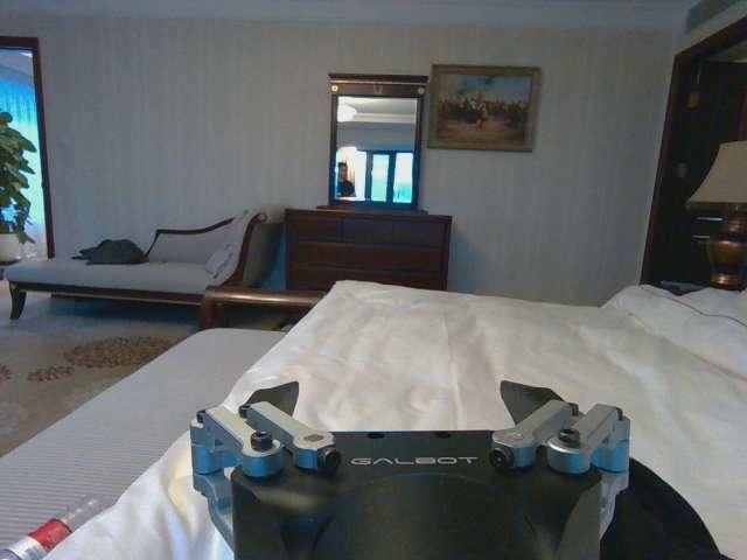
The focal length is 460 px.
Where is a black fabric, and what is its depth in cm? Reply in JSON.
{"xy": [120, 251], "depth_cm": 344.4}
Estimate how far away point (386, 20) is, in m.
3.330
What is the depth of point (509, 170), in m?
3.465
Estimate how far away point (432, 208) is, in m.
3.548
